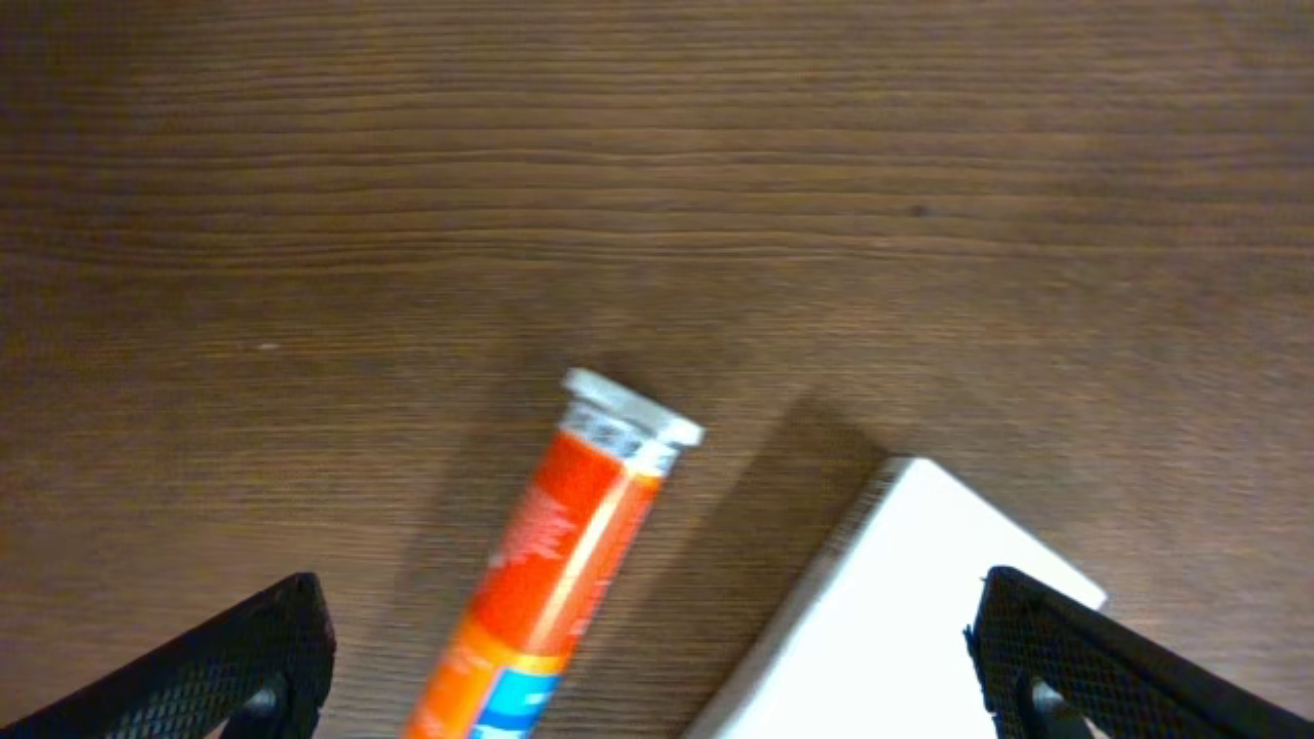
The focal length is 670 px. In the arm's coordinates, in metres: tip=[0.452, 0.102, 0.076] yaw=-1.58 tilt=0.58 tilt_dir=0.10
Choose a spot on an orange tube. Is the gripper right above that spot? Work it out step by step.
Orange tube: at (623, 438)
Spot straight below the gripper: (678, 531)
Gap right in the image ≈ -0.012 m
Gap up in the image ≈ 0.025 m
Image right, in the arm's axes = (cos(yaw), sin(yaw)) = (cos(-1.58), sin(-1.58)) = (-0.009, -1.000)
Image up, in the arm's axes = (-sin(yaw), cos(yaw)) = (1.000, -0.009)
Move = gap right × image right + gap up × image up = -0.012 × (-0.009, -1.000) + 0.025 × (1.000, -0.009) = (0.025, 0.012) m
Target = tip + move = (0.452, 0.102) + (0.025, 0.012) = (0.477, 0.114) m
Distance to move = √(0.025² + 0.012²) = 0.028 m
Lined up (within 0.02 m)? 0.028 ≥ 0.02, so no
